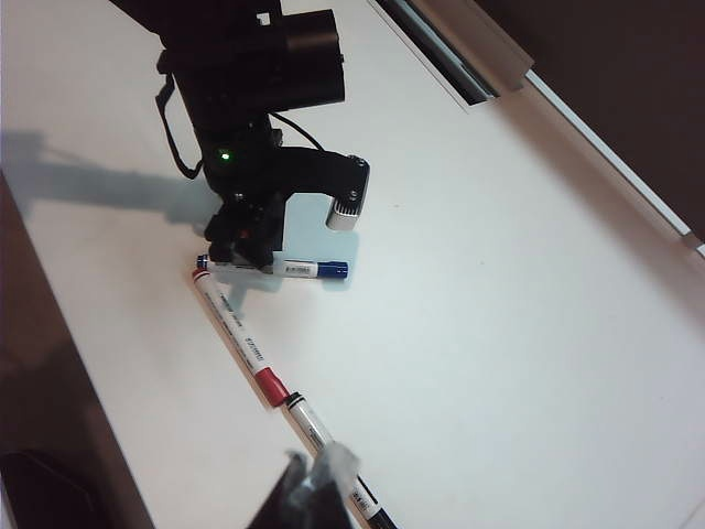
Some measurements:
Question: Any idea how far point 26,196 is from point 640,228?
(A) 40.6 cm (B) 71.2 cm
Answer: (B) 71.2 cm

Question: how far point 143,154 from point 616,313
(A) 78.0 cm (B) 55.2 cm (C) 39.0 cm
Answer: (B) 55.2 cm

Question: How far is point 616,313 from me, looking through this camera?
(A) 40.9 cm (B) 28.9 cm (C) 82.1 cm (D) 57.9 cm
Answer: (D) 57.9 cm

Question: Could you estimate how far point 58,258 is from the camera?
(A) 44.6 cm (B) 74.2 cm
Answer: (A) 44.6 cm

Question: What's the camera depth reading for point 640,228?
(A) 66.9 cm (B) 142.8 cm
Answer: (A) 66.9 cm

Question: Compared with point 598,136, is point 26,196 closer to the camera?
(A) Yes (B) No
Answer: (A) Yes

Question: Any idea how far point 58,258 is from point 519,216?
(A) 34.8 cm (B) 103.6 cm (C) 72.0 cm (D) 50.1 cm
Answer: (D) 50.1 cm

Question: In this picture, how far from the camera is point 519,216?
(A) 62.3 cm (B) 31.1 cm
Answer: (A) 62.3 cm

